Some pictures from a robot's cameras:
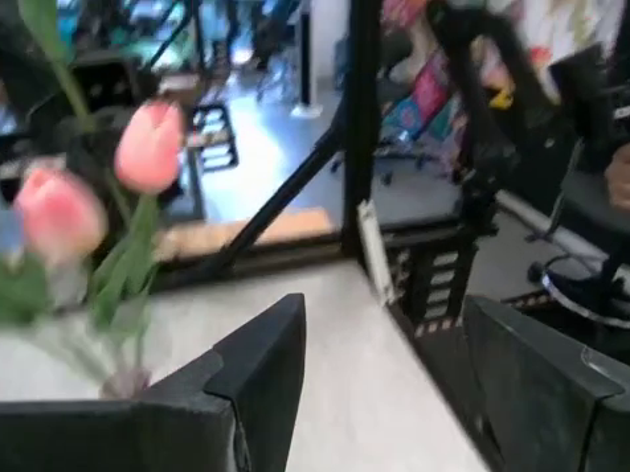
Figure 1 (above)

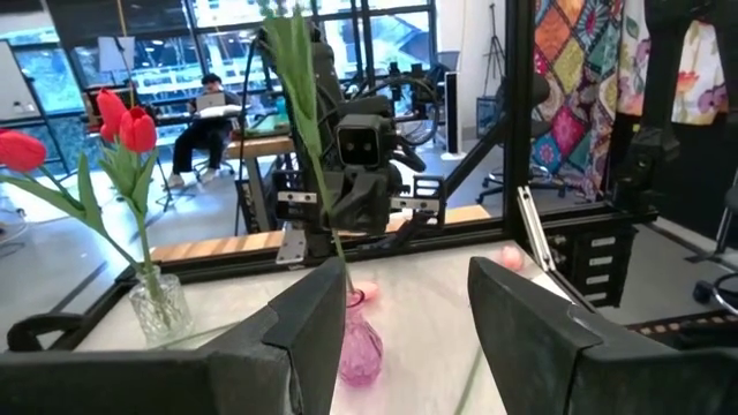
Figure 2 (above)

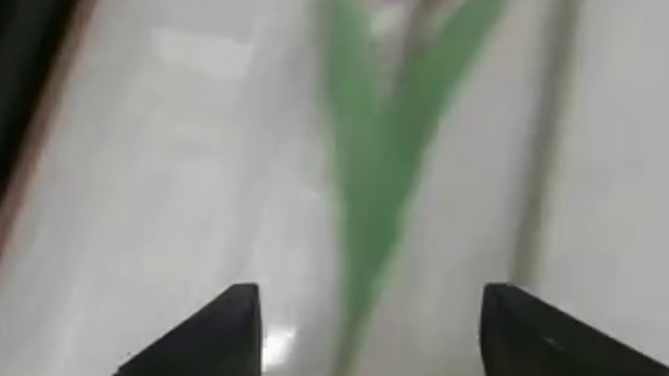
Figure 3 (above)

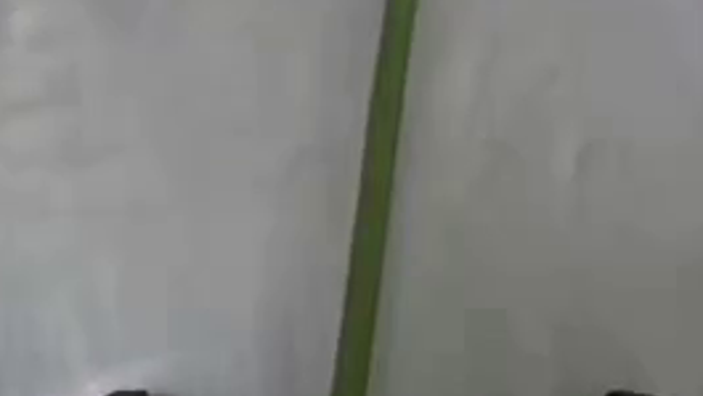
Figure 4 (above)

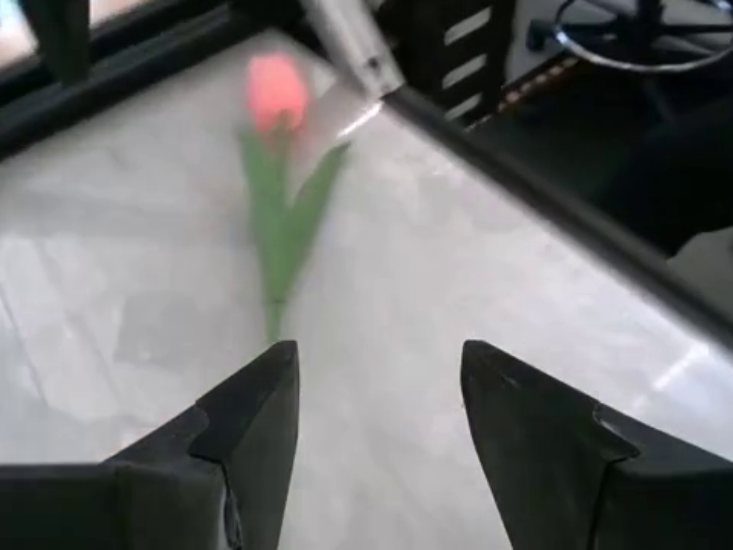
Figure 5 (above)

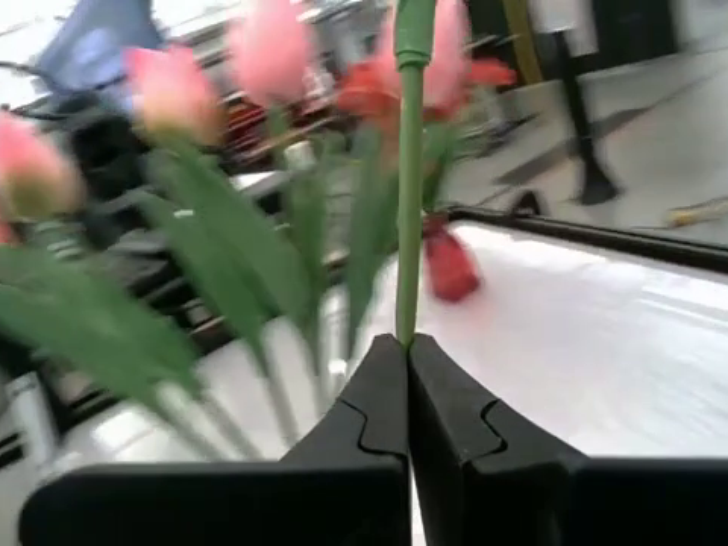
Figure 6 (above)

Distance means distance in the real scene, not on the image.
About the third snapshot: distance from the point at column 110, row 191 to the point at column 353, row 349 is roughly 0.08 m
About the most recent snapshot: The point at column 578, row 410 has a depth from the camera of 0.39 m.
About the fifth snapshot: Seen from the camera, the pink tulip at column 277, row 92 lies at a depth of 0.25 m.
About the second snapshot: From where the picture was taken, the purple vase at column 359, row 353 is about 0.41 m away.
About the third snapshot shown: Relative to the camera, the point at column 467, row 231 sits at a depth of 0.19 m.
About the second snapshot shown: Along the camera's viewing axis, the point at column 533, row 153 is 3.14 m out.
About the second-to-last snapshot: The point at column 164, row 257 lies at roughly 0.22 m from the camera.
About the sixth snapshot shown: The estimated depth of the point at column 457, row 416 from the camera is 0.07 m.
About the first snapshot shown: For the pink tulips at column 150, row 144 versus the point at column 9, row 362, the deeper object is the point at column 9, row 362.
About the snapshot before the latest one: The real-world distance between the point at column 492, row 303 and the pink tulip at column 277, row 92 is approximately 0.15 m.
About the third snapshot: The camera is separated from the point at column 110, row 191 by 0.20 m.
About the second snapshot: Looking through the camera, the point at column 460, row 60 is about 4.36 m away.
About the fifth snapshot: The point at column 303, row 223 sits 0.22 m from the camera.
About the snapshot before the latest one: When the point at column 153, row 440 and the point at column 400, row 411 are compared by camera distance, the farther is the point at column 400, row 411.
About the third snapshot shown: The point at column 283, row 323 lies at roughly 0.19 m from the camera.
